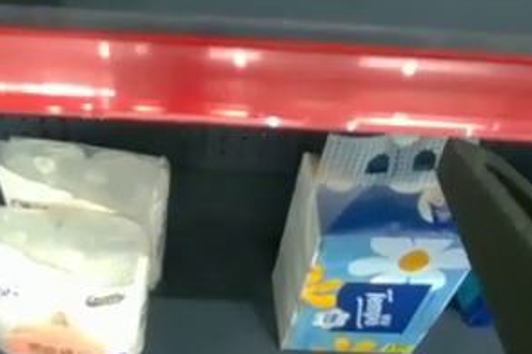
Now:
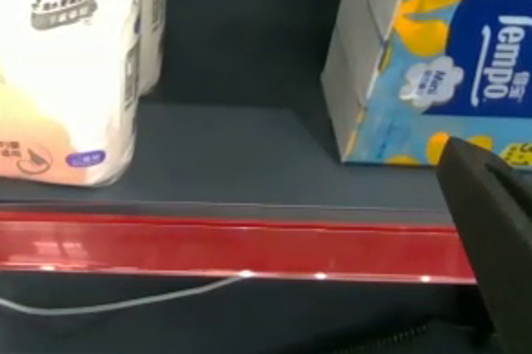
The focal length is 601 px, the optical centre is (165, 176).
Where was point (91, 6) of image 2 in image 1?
[121, 297]
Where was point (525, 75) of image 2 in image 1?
[388, 315]
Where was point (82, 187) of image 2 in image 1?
out of view
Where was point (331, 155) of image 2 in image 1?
[274, 343]
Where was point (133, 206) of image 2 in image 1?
out of view
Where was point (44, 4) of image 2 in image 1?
[94, 297]
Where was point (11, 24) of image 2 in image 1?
[74, 303]
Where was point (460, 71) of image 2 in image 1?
[347, 314]
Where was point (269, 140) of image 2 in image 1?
[234, 329]
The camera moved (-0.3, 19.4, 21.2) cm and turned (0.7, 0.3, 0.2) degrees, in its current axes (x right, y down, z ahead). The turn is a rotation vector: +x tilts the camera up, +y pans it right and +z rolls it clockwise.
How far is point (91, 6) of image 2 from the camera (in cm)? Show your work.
Same point in image 1: (121, 297)
Lens distortion: small
With the camera's turn undone = (121, 297) rotated by (-0.7, -0.3, -0.2) degrees = (118, 305)
Shift in y = 305 - 6 = 299 px
Pixels from centre = 305 - 176 = 129 px
Depth = (focal length · move down - pixels from centre · move ahead) / shift = (601 · 19.4 - 129 · 21.2) / 299 = (11659.4 - 2734.8) / 299 = 8924.6 / 299 = 29.8 cm
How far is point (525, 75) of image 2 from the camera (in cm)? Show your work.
Same point in image 1: (388, 315)
Lens distortion: small
With the camera's turn undone = (388, 315) rotated by (-0.7, -0.3, -0.2) degrees = (386, 322)
Shift in y = 322 - 75 = 247 px
Pixels from centre = 322 - 176 = 146 px
Depth = (focal length · move down - pixels from centre · move ahead) / shift = (601 · 19.4 - 146 · 21.2) / 247 = (11659.4 - 3095.2) / 247 = 8564.2 / 247 = 34.7 cm
